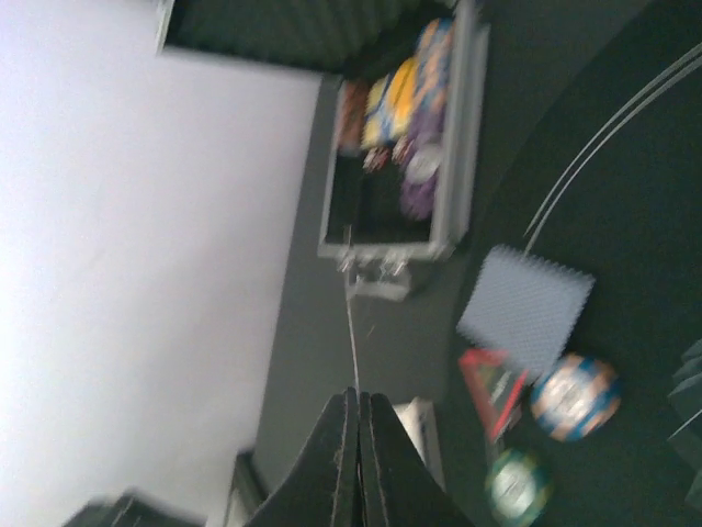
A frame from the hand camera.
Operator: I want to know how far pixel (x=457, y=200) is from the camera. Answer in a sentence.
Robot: From the viewpoint of this photo, pixel (x=457, y=200) is 341 mm away.
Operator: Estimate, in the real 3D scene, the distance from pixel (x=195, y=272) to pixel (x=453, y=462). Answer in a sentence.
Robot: The direct distance between pixel (x=195, y=272) and pixel (x=453, y=462) works out to 512 mm.
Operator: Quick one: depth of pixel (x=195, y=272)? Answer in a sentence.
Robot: The estimated depth of pixel (x=195, y=272) from the camera is 697 mm.
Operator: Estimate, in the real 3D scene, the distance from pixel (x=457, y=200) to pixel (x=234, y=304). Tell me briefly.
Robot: Between pixel (x=457, y=200) and pixel (x=234, y=304), the distance is 499 mm.
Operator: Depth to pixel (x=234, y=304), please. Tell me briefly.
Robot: The picture puts pixel (x=234, y=304) at a depth of 736 mm.
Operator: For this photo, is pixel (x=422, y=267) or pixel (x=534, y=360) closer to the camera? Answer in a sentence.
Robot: Of pixel (x=422, y=267) and pixel (x=534, y=360), the camera is closer to pixel (x=534, y=360).
